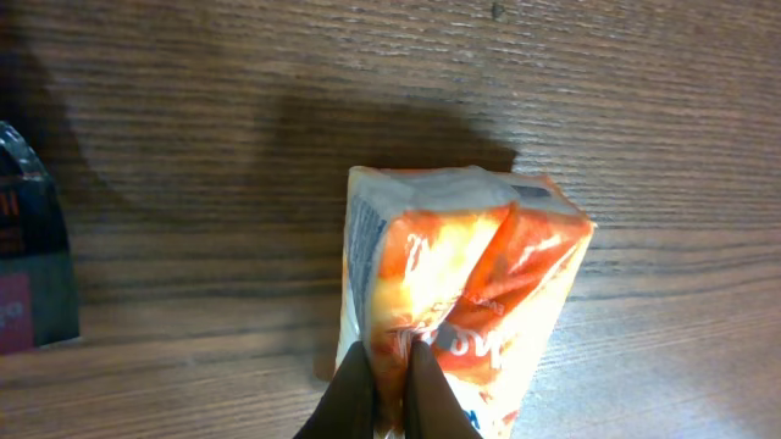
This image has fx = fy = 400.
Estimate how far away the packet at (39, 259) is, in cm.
6.7
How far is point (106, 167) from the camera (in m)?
0.074
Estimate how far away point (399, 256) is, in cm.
7.0
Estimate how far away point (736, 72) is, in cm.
11.4
